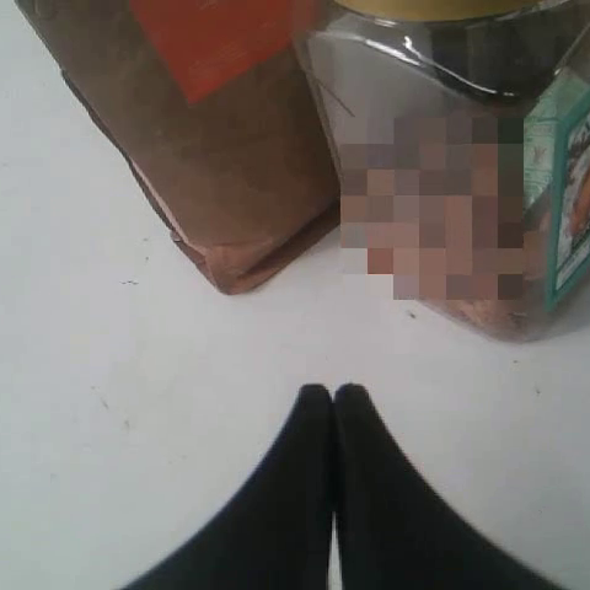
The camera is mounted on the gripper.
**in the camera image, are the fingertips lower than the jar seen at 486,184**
Yes.

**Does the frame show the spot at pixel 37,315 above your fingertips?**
Yes.

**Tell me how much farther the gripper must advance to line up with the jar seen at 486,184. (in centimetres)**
Roughly 7.4 centimetres.

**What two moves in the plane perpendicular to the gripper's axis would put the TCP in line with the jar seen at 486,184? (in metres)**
It's 0.046 metres right and 0.032 metres up in the gripper's frame.

